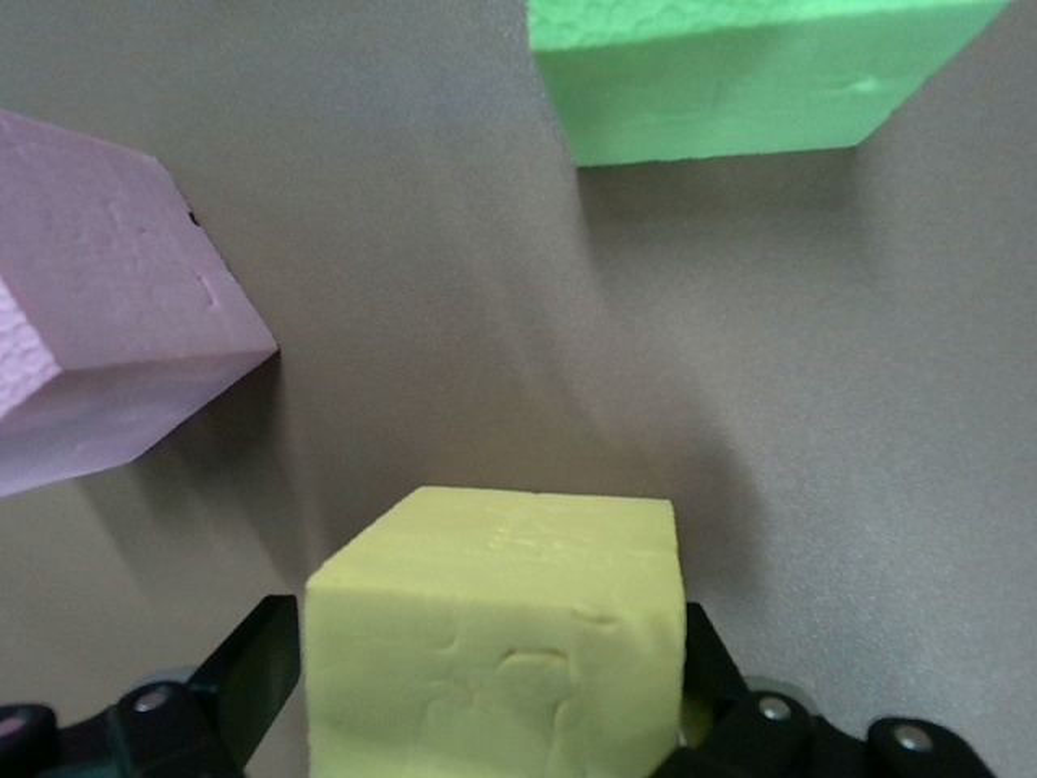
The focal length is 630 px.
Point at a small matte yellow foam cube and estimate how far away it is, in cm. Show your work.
Pixel: (495, 632)
Endpoints: (305, 632), (682, 632)
Apparent size = 682 − 305 = 377 px
Actual size ≈ 6.0 cm
Distance from the camera = focal length × actual size ÷ apparent size = 630 × 6.0 ÷ 377 = 10.0 cm
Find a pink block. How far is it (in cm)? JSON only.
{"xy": [127, 323], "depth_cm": 12.2}
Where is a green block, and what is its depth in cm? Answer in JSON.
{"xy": [650, 80], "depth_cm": 9.5}
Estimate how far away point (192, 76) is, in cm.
15.8
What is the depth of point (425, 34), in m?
0.15
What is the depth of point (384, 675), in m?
0.10
